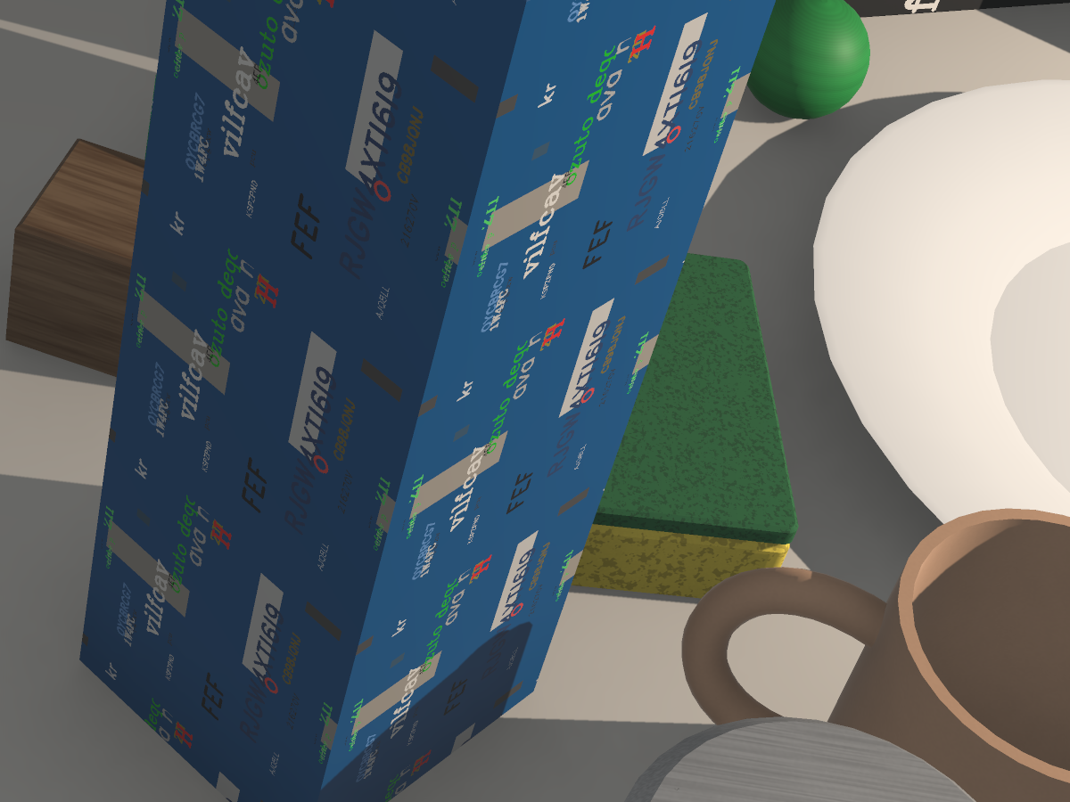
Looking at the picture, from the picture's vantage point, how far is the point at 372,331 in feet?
1.258

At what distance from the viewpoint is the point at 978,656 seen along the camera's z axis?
51.8 cm

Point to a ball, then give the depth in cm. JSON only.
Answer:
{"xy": [810, 58], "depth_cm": 68.2}

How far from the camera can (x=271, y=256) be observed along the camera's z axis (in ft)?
1.290

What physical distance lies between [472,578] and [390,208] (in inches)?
4.20

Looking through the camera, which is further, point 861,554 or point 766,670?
point 861,554

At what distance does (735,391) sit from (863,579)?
0.057m

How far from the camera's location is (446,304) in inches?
14.47

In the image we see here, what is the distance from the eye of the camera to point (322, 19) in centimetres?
35.8

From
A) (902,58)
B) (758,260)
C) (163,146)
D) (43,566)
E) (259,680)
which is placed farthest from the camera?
(902,58)

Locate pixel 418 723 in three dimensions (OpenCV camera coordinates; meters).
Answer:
(-0.024, 0.067, 0.477)

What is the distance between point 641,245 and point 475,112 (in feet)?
0.251

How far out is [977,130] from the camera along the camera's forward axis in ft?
2.297

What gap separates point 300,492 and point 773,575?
0.361 feet

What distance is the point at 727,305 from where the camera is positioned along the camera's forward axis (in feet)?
1.945

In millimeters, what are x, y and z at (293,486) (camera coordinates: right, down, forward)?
(-44, 16, 418)

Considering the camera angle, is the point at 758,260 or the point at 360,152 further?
the point at 758,260

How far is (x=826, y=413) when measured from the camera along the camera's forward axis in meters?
0.616
